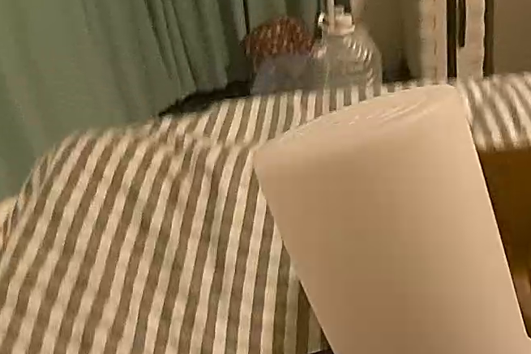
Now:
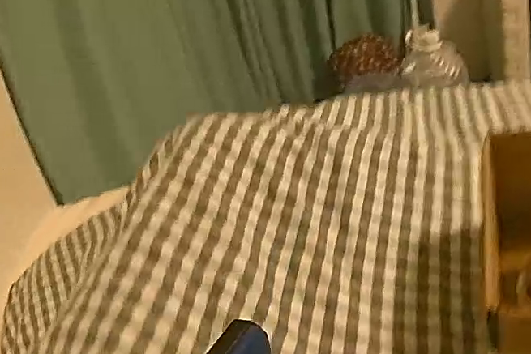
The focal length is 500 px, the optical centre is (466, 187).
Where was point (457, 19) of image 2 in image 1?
[374, 0]
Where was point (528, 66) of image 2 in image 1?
[444, 50]
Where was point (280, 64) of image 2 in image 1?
[192, 48]
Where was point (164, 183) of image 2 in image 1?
[32, 221]
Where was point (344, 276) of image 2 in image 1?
[221, 321]
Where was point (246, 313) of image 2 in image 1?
out of view
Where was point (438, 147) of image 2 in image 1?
hidden
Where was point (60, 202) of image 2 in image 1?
out of view
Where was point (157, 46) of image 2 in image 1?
[64, 34]
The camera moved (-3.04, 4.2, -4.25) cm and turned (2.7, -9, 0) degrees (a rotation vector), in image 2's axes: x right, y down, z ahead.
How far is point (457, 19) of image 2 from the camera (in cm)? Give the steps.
Same point in image 1: (374, 0)
Lens distortion: too large to triangulate
Estimated depth: about 221.2 cm
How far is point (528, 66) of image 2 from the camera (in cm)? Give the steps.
Same point in image 1: (444, 50)
Lens distortion: small
Corrected for the turn = (444, 50) rotated by (-2.7, 9, 0) degrees = (523, 74)
Parallax in y = 74 - 66 = 8 px, too small to triangulate
Estimated depth: about 195.9 cm
